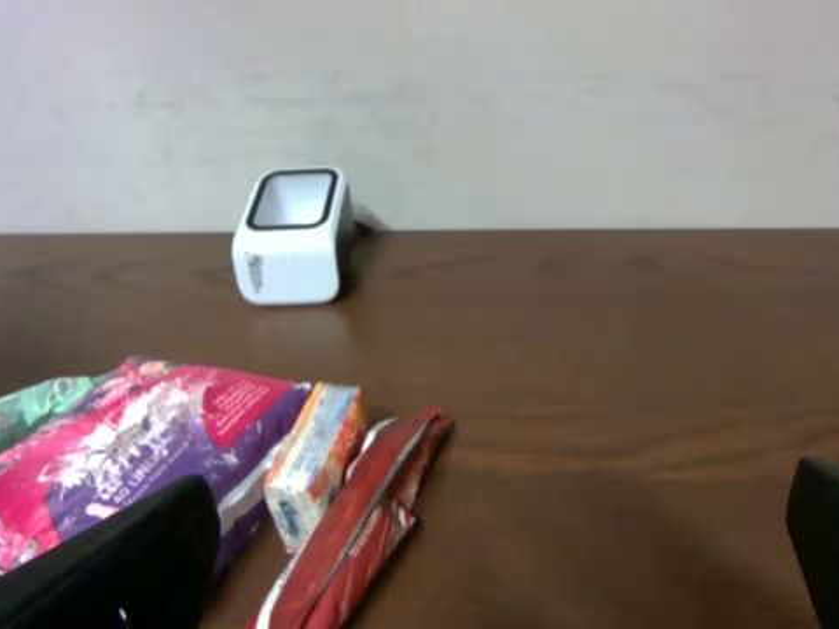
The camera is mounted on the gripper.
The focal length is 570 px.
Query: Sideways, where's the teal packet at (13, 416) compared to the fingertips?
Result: 260 mm to the left.
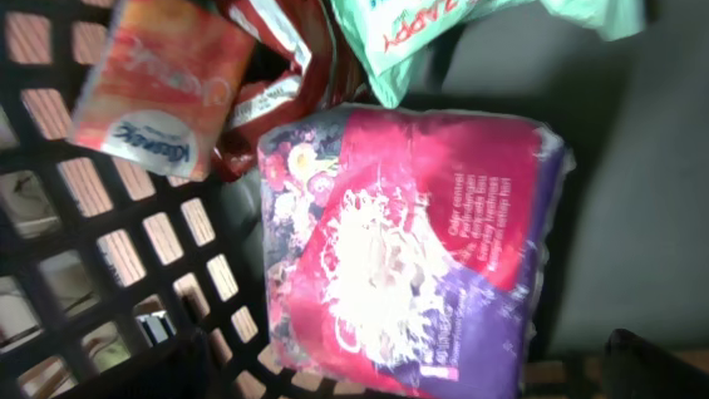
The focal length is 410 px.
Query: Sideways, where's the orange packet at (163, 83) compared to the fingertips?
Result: 100 mm to the left.
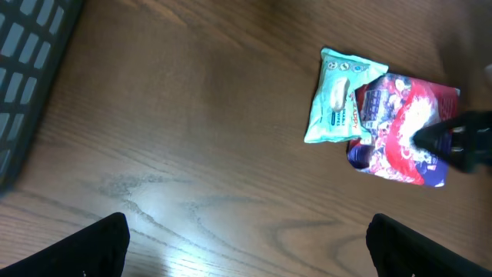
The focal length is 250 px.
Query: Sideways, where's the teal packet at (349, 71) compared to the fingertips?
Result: 137 mm to the right.
